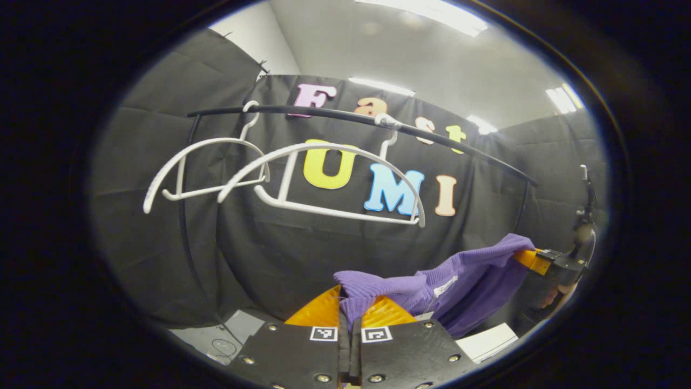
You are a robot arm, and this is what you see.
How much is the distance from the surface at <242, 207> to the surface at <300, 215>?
~0.371 metres
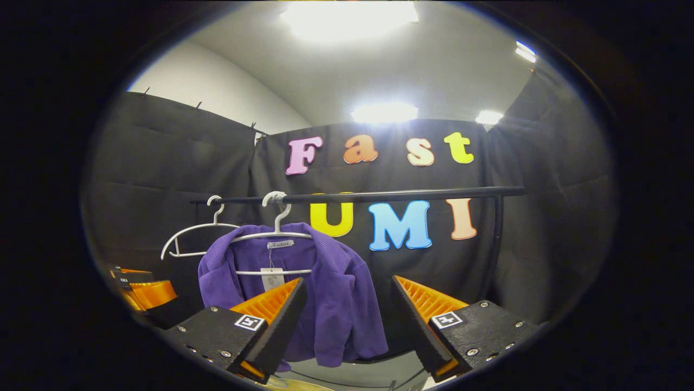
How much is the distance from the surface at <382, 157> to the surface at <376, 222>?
~0.463 metres
